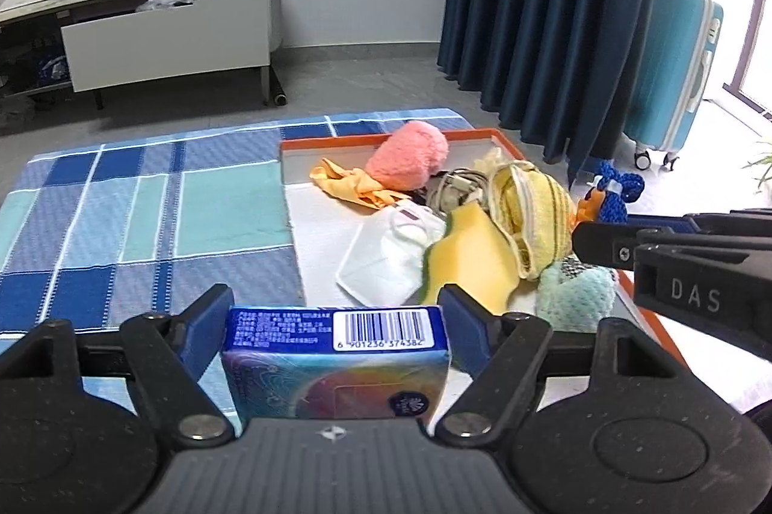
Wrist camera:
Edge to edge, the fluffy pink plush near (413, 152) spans 73 millimeters.
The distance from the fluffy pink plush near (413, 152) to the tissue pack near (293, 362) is 298 millimeters.
